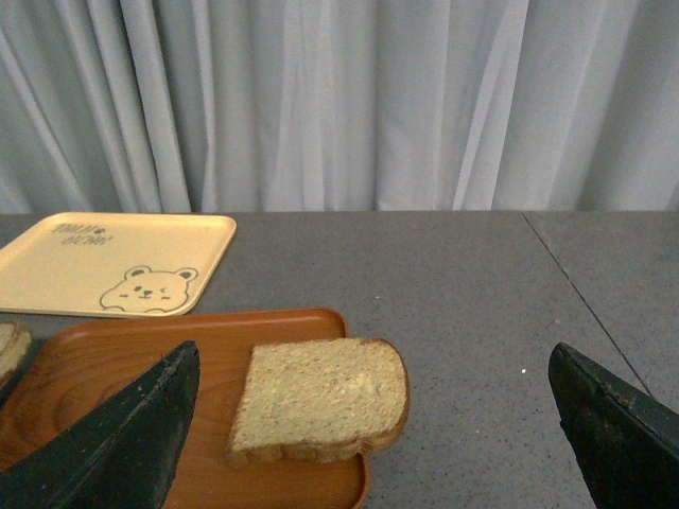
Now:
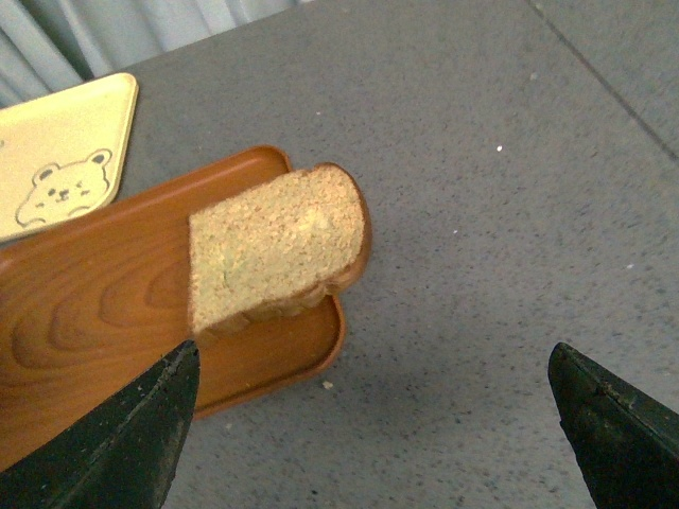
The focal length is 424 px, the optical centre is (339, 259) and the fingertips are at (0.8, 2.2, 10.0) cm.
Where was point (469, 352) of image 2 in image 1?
out of view
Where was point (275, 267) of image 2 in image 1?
[321, 413]
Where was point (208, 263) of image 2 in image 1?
[261, 392]
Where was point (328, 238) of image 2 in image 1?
[373, 402]
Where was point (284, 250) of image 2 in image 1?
[332, 401]
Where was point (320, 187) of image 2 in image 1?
[374, 357]
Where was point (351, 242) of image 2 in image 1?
[392, 412]
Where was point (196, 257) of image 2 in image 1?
[252, 383]
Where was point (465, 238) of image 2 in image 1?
[485, 439]
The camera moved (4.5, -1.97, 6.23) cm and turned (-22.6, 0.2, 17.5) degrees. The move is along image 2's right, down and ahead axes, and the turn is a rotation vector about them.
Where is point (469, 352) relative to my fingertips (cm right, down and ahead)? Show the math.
In image 1: out of view, so can't triangulate
Depth ~ 26.1 cm
Right of the camera = (x - centre x) * depth / focal length = (469 - 339) * 26.1 / 424 = 8.0 cm
Down from the camera = (y - centre y) * depth / focal length = (352 - 259) * 26.1 / 424 = 5.7 cm
From the fingertips = (right, down, depth) - fingertips = (8.0, 5.7, 26.1) - (0.8, 2.2, 10.0) = (7.2, 3.5, 16.1) cm
Would closing now pinch that exact spot? no
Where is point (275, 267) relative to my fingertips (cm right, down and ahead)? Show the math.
In image 1: (321, 413)
Lens distortion: small
Corrected for the turn = (321, 413) rotated by (22.6, -0.2, -17.5) degrees = (340, 241)
Disparity in x = 340 - 275 = 65 px
Pixels from centre = 340 - 339 = 1 px
Depth = (focal length * move right - pixels from centre * move ahead) / disparity = (424 * 4.5 - 1 * 6.23) / 65 = (1908 - 6.23) / 65 = 1901.77 / 65 = 29.3 cm
Right of the camera = (x - centre x) * depth / focal length = (275 - 339) * 29.3 / 424 = -4.4 cm
Down from the camera = (y - centre y) * depth / focal length = (267 - 259) * 29.3 / 424 = 0.6 cm
From the fingertips = (right, down, depth) - fingertips = (-4.4, 0.6, 29.3) - (0.8, 2.2, 10.0) = (-5.2, -1.6, 19.3) cm
Would closing now pinch that exact spot? no
